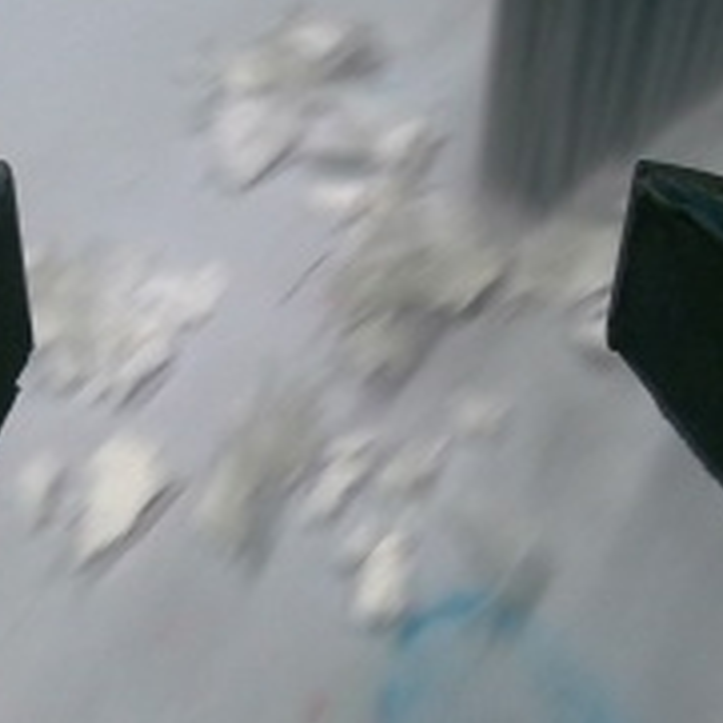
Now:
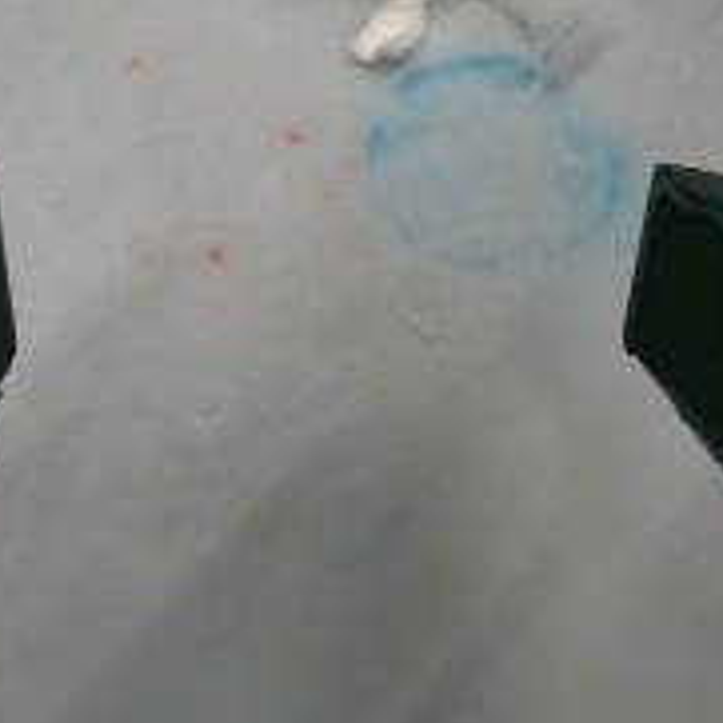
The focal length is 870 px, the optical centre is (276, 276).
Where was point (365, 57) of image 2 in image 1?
[362, 613]
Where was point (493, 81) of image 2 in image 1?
[475, 627]
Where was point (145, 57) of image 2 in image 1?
[175, 624]
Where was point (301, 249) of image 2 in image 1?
out of view
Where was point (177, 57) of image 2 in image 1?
[202, 622]
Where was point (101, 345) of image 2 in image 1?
out of view
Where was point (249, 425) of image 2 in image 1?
out of view
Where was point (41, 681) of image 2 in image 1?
out of view
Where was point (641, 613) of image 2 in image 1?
out of view
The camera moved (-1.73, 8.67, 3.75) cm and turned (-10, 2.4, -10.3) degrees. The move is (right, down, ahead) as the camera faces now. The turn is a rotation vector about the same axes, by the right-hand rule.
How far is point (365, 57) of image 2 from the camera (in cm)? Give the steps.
In image 1: (362, 613)
Lens distortion: small
Without the rotation = (362, 613) rotated by (10, -2.4, 10.3) degrees = (277, 454)
Disparity in y = 454 - 57 = 397 px
Pixels from centre = 454 - 276 = 178 px
Depth = (focal length * move down - pixels from centre * move ahead) / disparity = (870 * 8.67 - 178 * 3.75) / 397 = (7542.9 - 667.5) / 397 = 6875.4 / 397 = 17.3 cm
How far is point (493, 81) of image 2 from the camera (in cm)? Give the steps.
In image 1: (475, 627)
Lens distortion: small
Without the rotation = (475, 627) rotated by (10, -2.4, 10.3) degrees = (379, 484)
Disparity in y = 484 - 81 = 403 px
Pixels from centre = 484 - 276 = 208 px
Depth = (focal length * move down - pixels from centre * move ahead) / disparity = (870 * 8.67 - 208 * 3.75) / 403 = (7542.9 - 780) / 403 = 6762.9 / 403 = 16.8 cm
